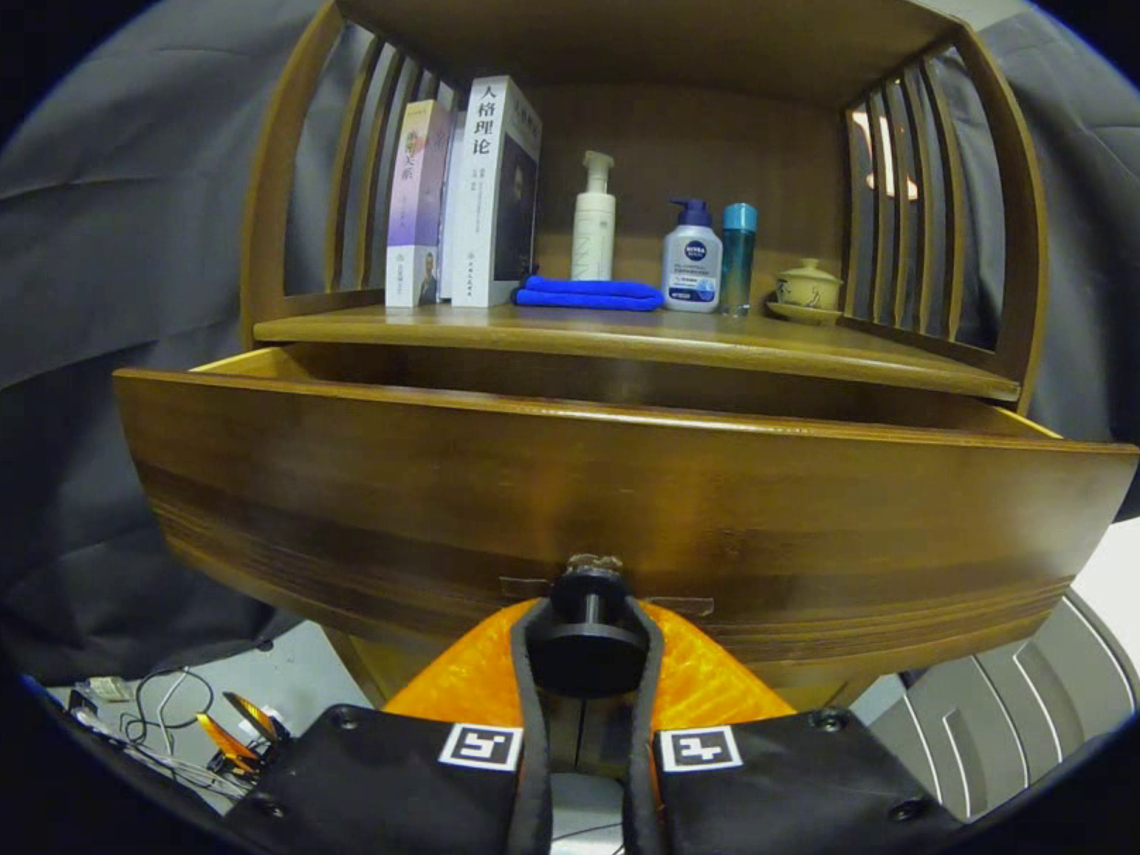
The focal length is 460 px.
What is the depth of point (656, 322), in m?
0.332
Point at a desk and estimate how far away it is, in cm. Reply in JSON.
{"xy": [645, 336], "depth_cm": 24.8}
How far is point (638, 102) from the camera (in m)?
0.463
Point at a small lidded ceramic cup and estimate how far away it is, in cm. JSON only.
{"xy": [806, 287], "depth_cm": 44.6}
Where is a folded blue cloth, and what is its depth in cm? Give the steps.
Position in the image: (589, 294)
Endpoints: (516, 290), (665, 297)
Apparent span = √((665 - 516)² + (297 - 290)²) = 149 px
Actual span ≈ 13.8 cm
Depth = focal length × actual span / apparent span = 460 × 13.8 / 149 = 42.6 cm
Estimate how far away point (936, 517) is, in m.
0.142
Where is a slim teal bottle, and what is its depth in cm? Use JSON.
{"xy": [738, 257], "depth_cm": 44.5}
